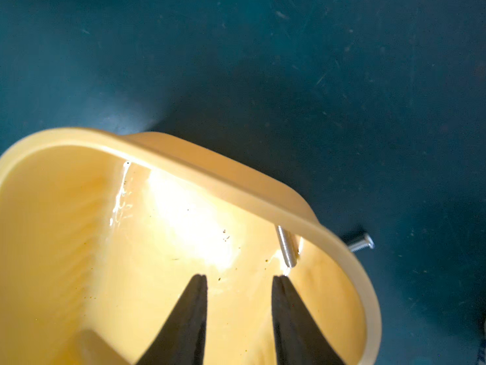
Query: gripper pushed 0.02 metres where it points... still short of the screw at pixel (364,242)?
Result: Yes
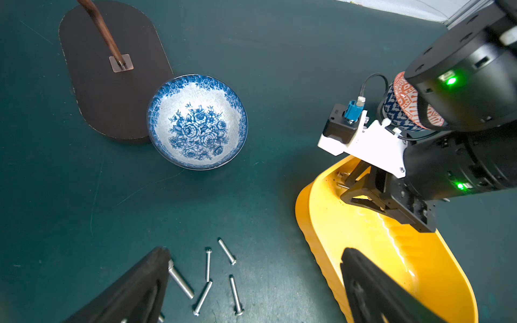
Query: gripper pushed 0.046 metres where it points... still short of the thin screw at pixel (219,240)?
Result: Yes
